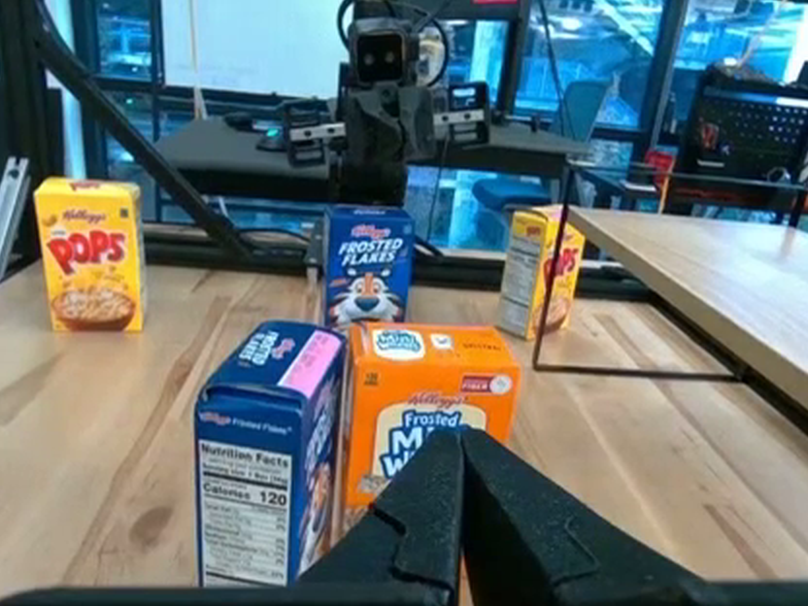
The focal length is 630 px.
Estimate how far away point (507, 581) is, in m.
0.072
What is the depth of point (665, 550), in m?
0.362
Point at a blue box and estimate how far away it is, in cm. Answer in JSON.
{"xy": [368, 232], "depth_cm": 52.6}
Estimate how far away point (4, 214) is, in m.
0.645
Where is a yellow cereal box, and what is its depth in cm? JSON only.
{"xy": [88, 208], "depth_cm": 50.0}
